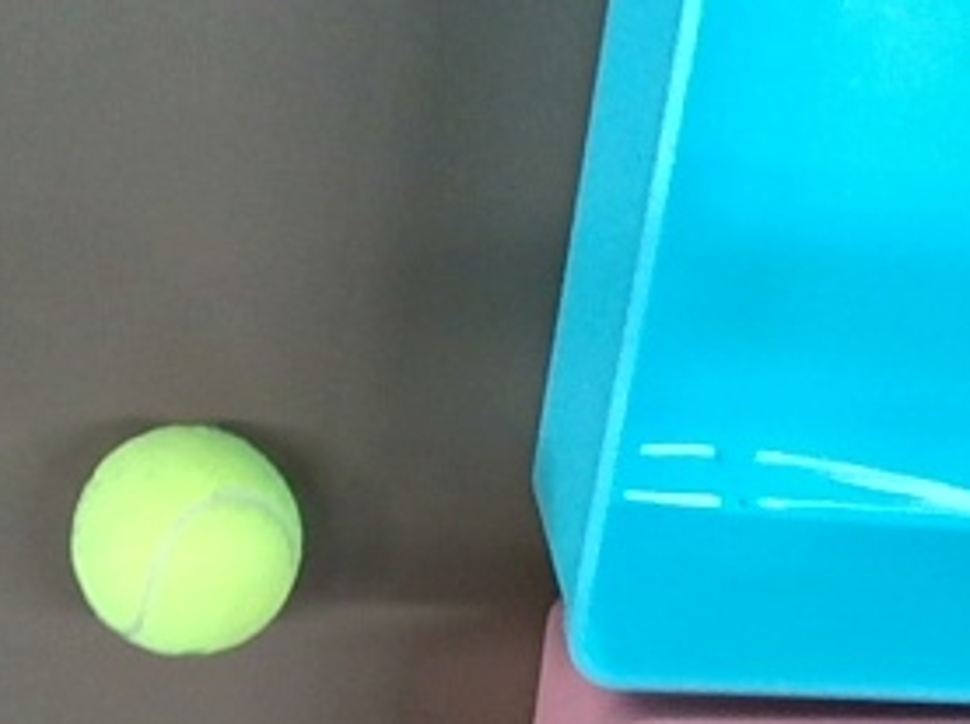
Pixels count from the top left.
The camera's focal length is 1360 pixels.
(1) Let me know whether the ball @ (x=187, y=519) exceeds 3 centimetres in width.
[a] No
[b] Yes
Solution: [b]
